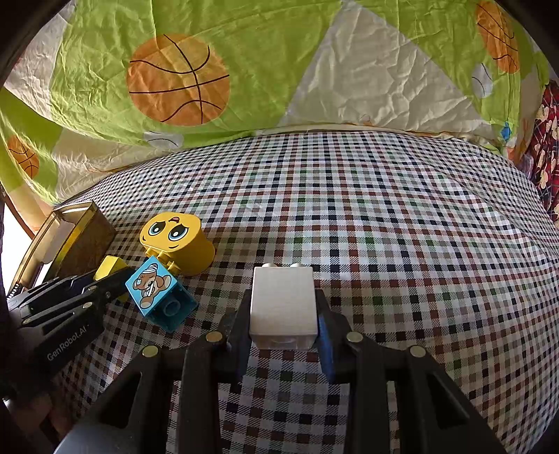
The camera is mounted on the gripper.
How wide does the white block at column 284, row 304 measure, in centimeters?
3.1 centimeters
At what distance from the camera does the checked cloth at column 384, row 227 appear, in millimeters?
161 millimeters
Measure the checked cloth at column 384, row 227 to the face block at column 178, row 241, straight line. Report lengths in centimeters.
15.8 centimeters
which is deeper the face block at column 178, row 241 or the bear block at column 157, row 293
the face block
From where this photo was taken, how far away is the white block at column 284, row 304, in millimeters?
98 millimeters
